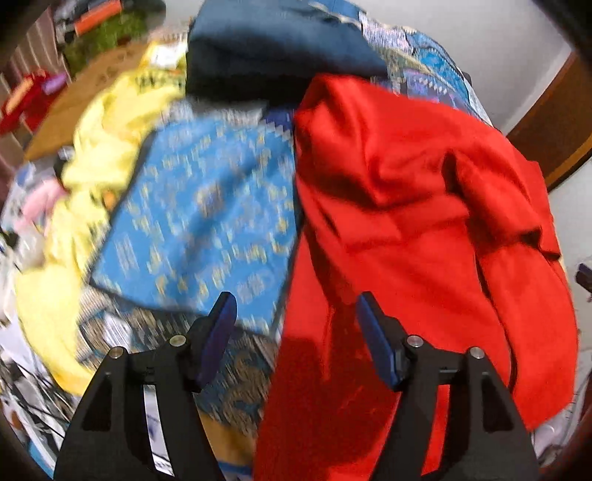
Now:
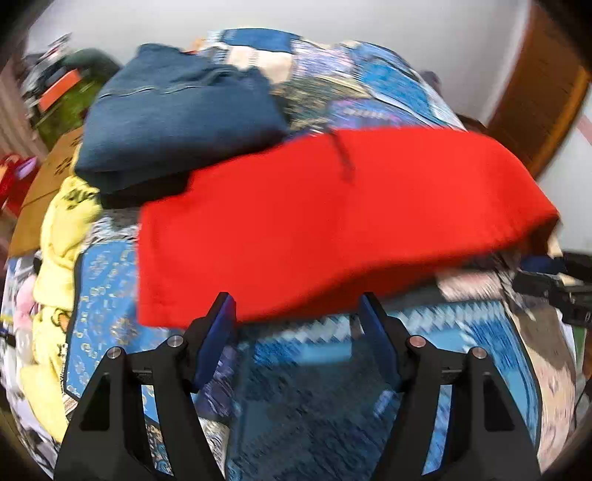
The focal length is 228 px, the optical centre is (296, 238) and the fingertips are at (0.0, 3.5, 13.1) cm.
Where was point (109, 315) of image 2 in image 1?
[191, 184]
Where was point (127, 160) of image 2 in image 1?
[255, 44]
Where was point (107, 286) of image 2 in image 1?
[192, 157]
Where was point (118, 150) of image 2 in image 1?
[252, 34]
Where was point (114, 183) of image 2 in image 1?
[221, 65]
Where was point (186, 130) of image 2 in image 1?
[319, 42]
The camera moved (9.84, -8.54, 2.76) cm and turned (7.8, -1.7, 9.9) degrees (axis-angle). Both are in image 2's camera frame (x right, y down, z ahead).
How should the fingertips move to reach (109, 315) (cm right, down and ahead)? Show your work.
In image 1: (191, 184)
Lens distortion: too large to triangulate
Depth by eye ≈ 16.4 cm
Right of the camera ≈ -19.2 cm
Down from the camera ≈ 7.9 cm
From the fingertips = (right, down, depth) − fingertips = (-19.2, 7.9, 16.4) − (0.0, 3.5, 13.1) = (-19.2, 4.4, 3.3) cm
Would the fingertips close on that exact spot? no
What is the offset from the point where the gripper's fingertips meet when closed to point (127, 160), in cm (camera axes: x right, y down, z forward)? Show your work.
In image 1: (255, 44)
Lens distortion: too large to triangulate
Depth by eye ≈ 16.2 cm
Right of the camera ≈ -16.1 cm
Down from the camera ≈ -7.5 cm
From the fingertips = (right, down, depth) − fingertips = (-16.1, -7.5, 16.2) − (0.0, 3.5, 13.1) = (-16.1, -11.0, 3.1) cm
Would the fingertips close on that exact spot? no
